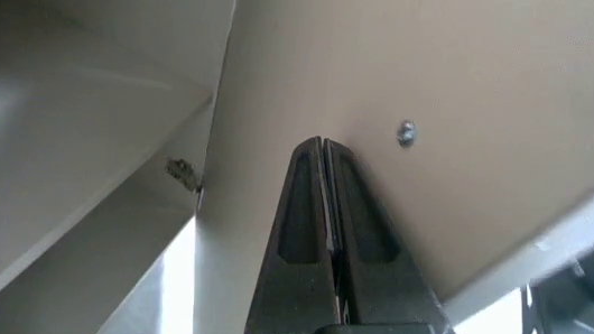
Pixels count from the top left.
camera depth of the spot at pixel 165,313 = 69.1 centimeters
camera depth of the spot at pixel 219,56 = 47.7 centimeters
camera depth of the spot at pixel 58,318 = 47.1 centimeters
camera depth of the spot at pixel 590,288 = 36.3 centimeters
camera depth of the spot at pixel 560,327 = 35.7 centimeters
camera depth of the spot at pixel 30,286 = 48.8 centimeters
